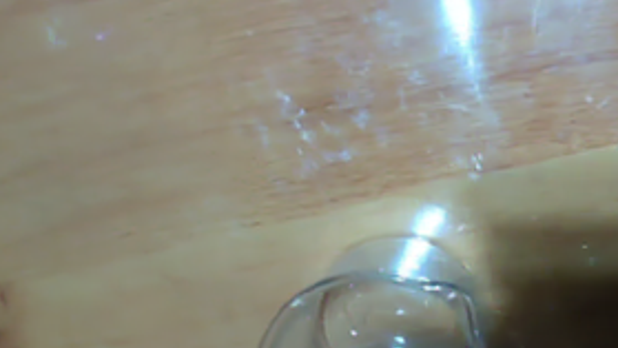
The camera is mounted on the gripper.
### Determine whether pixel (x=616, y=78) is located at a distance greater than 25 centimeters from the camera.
yes

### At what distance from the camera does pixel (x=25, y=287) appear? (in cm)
45.2

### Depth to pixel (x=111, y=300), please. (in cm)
44.6

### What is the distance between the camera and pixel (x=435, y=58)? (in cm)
41.4

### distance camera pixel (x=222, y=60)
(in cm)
42.9

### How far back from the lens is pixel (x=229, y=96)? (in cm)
43.0

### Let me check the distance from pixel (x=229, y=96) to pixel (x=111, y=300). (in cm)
10.5

